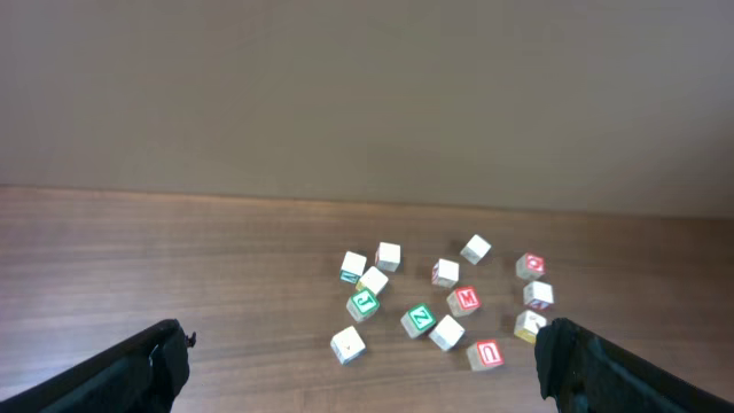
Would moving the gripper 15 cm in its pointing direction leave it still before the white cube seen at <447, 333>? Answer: Yes.
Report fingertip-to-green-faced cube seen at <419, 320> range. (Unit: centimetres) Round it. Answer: 41 cm.
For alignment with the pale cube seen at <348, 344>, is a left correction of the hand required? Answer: Yes.
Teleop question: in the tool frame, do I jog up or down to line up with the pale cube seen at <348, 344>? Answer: Down.
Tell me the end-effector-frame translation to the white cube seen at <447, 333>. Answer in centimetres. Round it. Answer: Right: 10 cm, down: 29 cm and forward: 29 cm.
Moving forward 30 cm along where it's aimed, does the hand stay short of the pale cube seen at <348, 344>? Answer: No.
